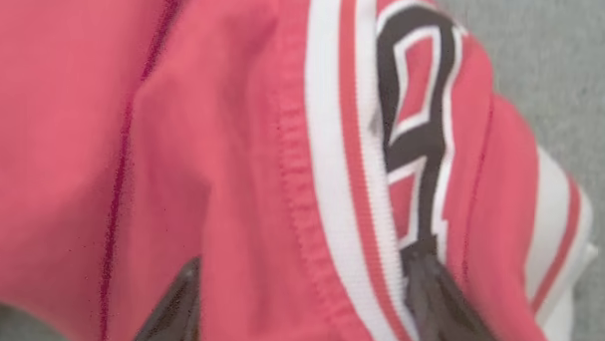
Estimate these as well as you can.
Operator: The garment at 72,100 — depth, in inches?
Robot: 4.4 inches, roughly.
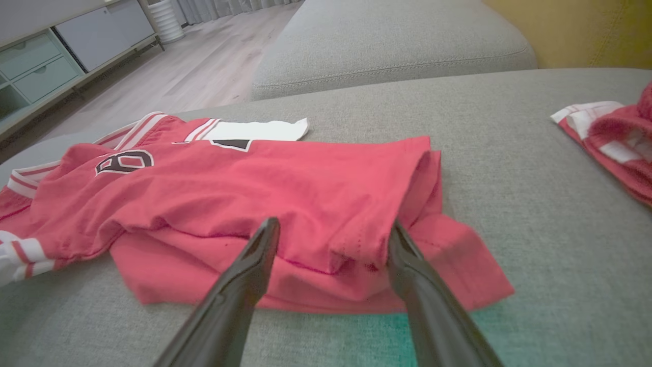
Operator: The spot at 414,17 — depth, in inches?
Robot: 19.5 inches, roughly.
